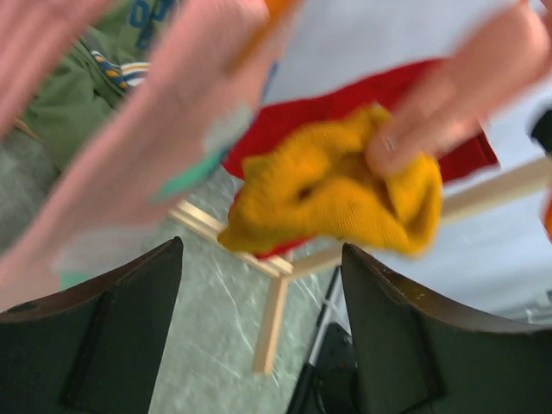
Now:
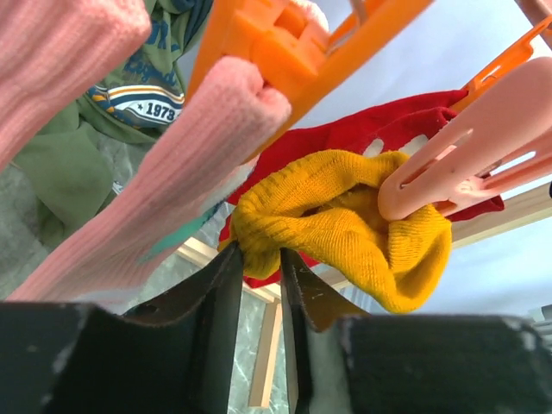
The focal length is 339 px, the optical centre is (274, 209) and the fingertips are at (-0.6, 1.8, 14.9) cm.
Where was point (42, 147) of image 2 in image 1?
[59, 117]
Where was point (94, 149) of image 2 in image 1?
[107, 122]
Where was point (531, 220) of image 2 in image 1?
[529, 191]
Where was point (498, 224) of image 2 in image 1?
[496, 196]
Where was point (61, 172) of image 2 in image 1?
[77, 143]
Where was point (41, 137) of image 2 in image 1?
[59, 108]
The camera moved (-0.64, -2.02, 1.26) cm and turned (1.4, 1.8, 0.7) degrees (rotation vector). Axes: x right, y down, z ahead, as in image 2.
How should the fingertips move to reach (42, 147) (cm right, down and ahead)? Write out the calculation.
In image 1: (59, 117)
Lens distortion: small
Without the rotation = (59, 117) rotated by (-1.4, -1.8, -0.7) degrees = (44, 127)
Shift in y = 127 - 147 = -20 px
Pixels from centre = 127 - 209 = -82 px
Depth = (focal length * move down - pixels from centre * move ahead) / shift = (339 * (-2.02) - (-82) * 1.26) / (-20) = (-684.78 - (-103.32)) / (-20) = -581.46 / (-20) = 29.1 cm
Right of the camera: about -20.2 cm
Down from the camera: about -5.4 cm
From the fingertips = (right, down, depth) - fingertips = (-20.2, -5.4, 29.1) - (-0.6, 1.8, 14.9) = (-19.6, -7.2, 14.2) cm
If I closed now, would that point be between the fingertips? no
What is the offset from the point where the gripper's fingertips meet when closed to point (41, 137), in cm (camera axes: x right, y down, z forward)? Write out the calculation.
In image 1: (59, 108)
Lens distortion: small
Without the rotation = (59, 108) rotated by (-1.4, -1.8, -0.7) degrees = (44, 118)
Shift in y = 118 - 137 = -19 px
Pixels from centre = 118 - 209 = -91 px
Depth = (focal length * move down - pixels from centre * move ahead) / shift = (339 * (-2.02) - (-91) * 1.26) / (-19) = (-684.78 - (-114.66)) / (-19) = -570.12 / (-19) = 30.0 cm
Right of the camera: about -20.9 cm
Down from the camera: about -6.4 cm
From the fingertips = (right, down, depth) - fingertips = (-20.9, -6.4, 30.0) - (-0.6, 1.8, 14.9) = (-20.3, -8.2, 15.1) cm
If I closed now, would that point be between the fingertips? no
